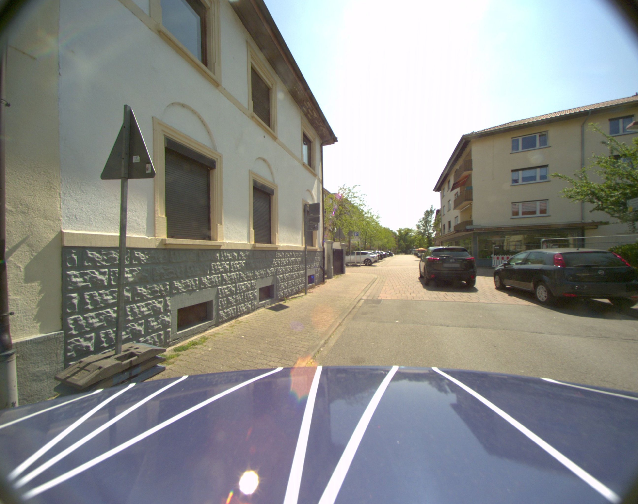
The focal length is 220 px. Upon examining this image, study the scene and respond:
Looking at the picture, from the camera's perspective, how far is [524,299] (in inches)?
298

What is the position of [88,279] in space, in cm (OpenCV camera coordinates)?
(-253, 28, 244)

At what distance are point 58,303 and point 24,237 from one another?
2.25 ft

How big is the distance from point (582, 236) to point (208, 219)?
26207 mm

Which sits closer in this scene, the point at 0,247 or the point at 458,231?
the point at 0,247

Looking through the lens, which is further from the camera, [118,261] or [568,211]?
[568,211]

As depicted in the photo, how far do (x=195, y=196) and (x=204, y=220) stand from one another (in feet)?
1.43

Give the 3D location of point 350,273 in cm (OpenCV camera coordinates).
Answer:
(234, 145, 1706)

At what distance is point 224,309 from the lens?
434cm

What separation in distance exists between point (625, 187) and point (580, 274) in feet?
20.1

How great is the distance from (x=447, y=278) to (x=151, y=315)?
8670mm

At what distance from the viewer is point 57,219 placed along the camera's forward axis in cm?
227

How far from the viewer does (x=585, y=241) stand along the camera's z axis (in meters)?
17.5

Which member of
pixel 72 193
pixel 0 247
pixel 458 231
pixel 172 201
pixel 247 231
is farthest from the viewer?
pixel 458 231

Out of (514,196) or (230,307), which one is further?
(514,196)

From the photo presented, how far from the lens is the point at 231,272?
4.57m

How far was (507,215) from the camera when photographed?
64.2 ft

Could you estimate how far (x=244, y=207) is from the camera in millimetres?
4992

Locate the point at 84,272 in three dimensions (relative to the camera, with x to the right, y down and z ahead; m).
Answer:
(-2.54, 0.20, 2.41)

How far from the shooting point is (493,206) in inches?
788

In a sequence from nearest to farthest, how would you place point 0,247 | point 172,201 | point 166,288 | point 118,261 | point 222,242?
point 0,247 < point 118,261 < point 166,288 < point 172,201 < point 222,242

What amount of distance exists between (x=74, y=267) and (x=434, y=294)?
9.45 m

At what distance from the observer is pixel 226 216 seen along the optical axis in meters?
4.46
